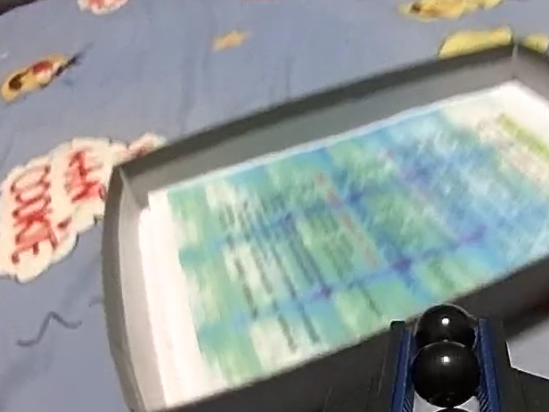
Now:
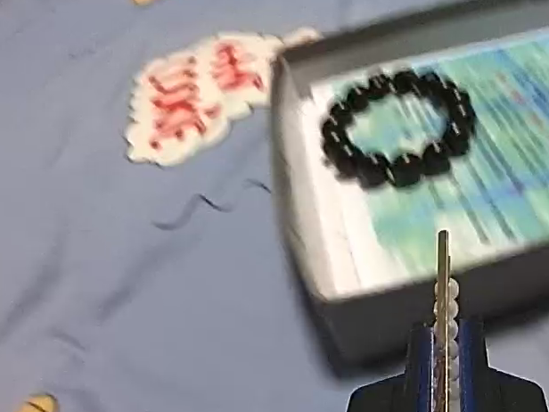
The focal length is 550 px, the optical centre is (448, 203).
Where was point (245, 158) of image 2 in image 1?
[90, 274]
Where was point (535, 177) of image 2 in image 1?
[342, 280]
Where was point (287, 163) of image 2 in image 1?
[121, 279]
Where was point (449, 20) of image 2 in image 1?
[272, 124]
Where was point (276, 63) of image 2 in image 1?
[114, 177]
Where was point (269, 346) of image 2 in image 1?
out of view
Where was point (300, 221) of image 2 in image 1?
[131, 340]
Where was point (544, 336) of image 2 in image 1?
out of view
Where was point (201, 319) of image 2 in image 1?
out of view
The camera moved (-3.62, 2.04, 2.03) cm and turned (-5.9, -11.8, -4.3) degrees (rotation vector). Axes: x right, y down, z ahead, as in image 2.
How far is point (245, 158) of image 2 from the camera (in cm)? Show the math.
Match in image 1: (90, 274)
Lens distortion: too large to triangulate
Depth ≈ 26.9 cm
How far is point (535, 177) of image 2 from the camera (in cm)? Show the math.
Match in image 1: (342, 280)
Lens distortion: small
With the camera's turn undone = (342, 280) rotated by (5.9, 11.8, 4.3) degrees = (454, 218)
Parallax in x = 454 − 535 = -81 px
Pixels from centre = 454 − 448 = 6 px
Depth = (focal length × move right − pixels from centre × move ahead) / parallax = (550 × (-3.62) − 6 × 2.03) / (-81) = (-1991 − 12.18) / (-81) = -2003.18 / (-81) = 24.7 cm
